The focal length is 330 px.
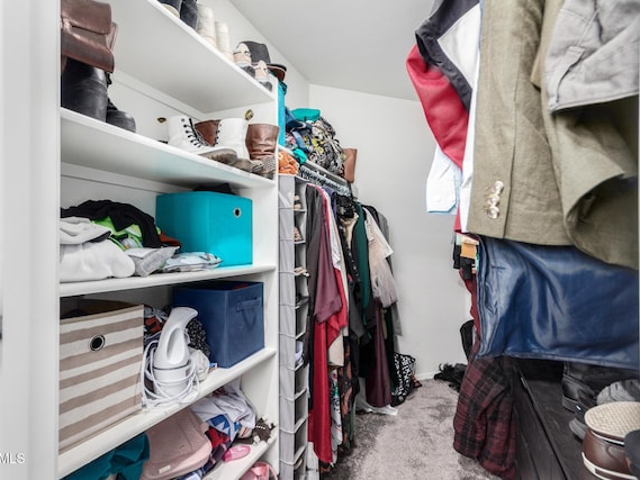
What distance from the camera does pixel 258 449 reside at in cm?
125

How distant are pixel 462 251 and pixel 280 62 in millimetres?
1659

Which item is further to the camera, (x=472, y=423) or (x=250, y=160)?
(x=472, y=423)

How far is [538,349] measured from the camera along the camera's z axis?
533 mm

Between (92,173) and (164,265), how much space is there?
39 centimetres

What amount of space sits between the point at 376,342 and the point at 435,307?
2.99ft

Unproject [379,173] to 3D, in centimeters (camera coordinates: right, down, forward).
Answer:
(51, -57, 284)

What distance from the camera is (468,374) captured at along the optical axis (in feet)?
6.11

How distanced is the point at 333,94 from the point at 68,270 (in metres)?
2.49

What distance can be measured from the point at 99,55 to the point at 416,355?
9.66 feet

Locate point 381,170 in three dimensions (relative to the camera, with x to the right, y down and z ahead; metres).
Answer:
(0.52, -0.60, 2.84)

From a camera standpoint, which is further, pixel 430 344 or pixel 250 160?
pixel 430 344

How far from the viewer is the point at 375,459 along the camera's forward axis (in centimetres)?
187

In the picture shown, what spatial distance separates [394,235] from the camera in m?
2.87

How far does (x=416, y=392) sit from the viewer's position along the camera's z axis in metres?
2.67

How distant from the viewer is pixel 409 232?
289 centimetres

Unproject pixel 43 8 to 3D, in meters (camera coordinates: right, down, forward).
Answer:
(-0.41, -0.34, 0.46)

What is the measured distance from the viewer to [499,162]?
49 cm

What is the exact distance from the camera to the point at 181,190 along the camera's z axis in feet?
4.38

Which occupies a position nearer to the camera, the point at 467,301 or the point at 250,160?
the point at 250,160

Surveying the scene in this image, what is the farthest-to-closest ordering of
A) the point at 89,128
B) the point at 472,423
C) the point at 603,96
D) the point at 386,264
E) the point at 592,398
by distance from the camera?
the point at 386,264
the point at 472,423
the point at 592,398
the point at 89,128
the point at 603,96

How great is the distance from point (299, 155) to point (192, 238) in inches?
31.6

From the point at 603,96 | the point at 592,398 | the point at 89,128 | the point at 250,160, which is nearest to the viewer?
the point at 603,96
